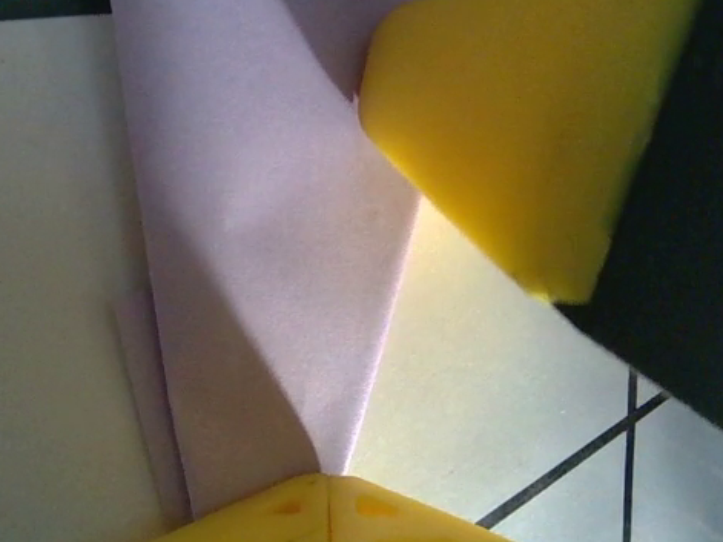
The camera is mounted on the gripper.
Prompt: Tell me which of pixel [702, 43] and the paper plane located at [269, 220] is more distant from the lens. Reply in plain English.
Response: The farther one is the paper plane located at [269, 220].

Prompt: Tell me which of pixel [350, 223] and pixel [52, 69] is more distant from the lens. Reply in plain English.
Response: The farther one is pixel [350, 223].

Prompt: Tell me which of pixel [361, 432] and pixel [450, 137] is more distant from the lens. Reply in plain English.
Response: The farther one is pixel [361, 432].

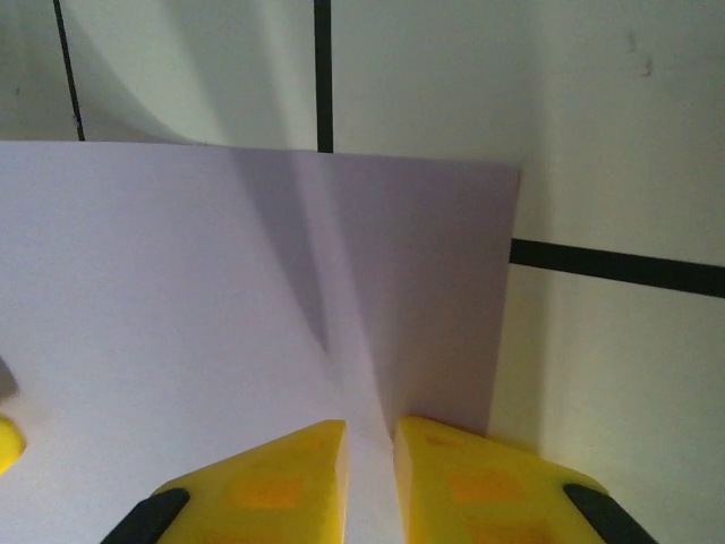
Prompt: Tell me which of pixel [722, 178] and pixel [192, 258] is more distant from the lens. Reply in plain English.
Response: The farther one is pixel [192, 258].

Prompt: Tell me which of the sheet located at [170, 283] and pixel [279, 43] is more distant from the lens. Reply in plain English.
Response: The farther one is the sheet located at [170, 283].

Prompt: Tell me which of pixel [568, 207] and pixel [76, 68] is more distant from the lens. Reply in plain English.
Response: The farther one is pixel [76, 68].

